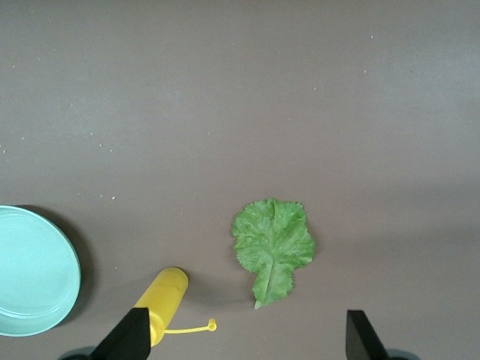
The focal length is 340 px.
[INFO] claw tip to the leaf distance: 0.330 m.
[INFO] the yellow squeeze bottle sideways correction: Left 0.126 m.
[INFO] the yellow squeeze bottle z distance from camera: 0.420 m.
